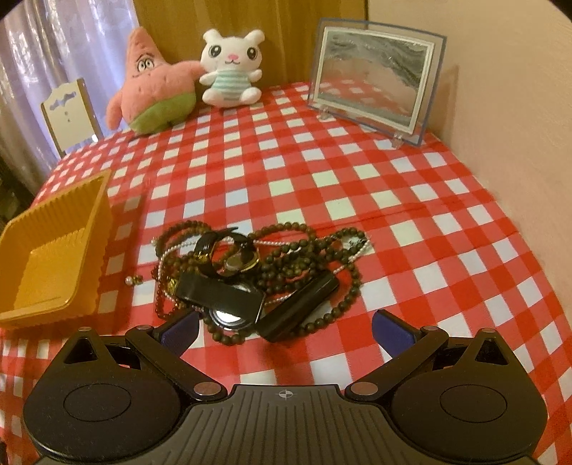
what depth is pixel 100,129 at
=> Approximately 1203 mm
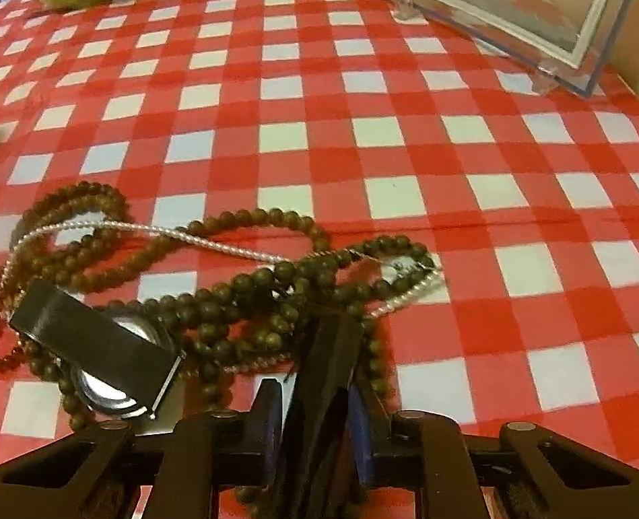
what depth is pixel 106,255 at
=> Approximately 236 mm
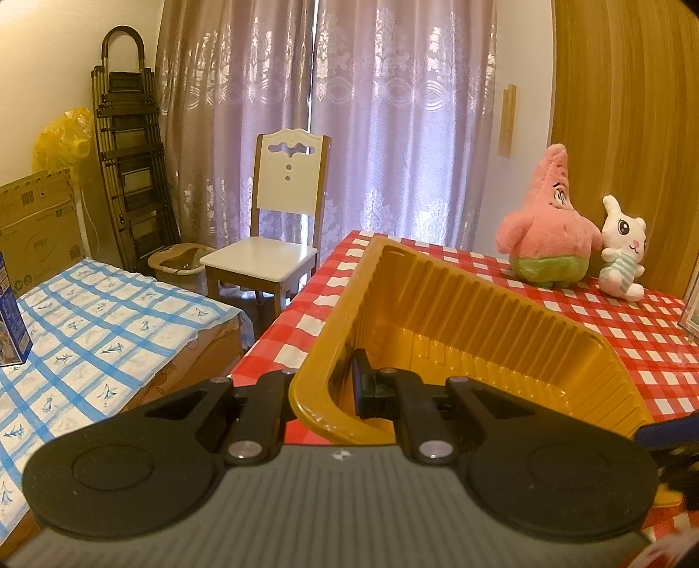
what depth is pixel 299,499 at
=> Approximately 46 mm
